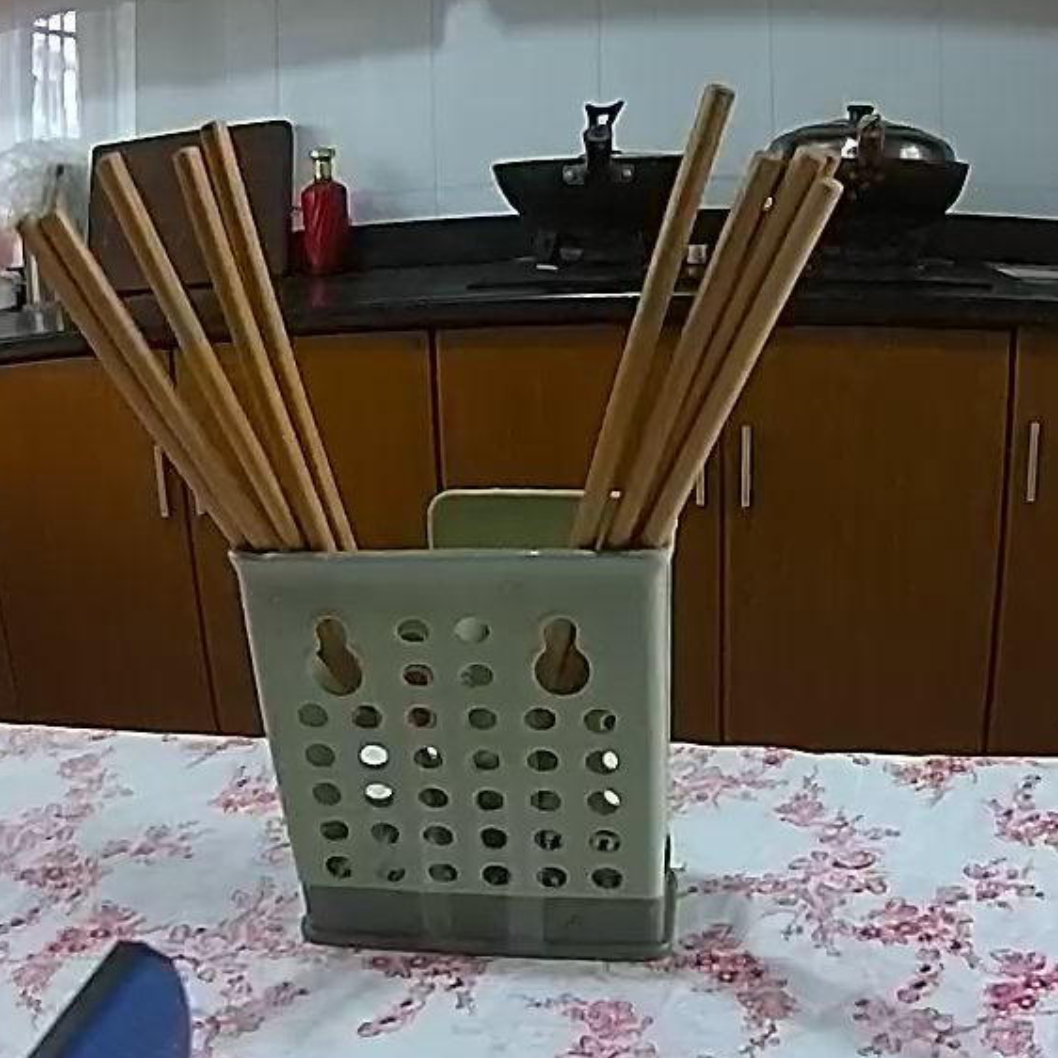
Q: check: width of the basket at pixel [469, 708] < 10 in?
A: Yes.
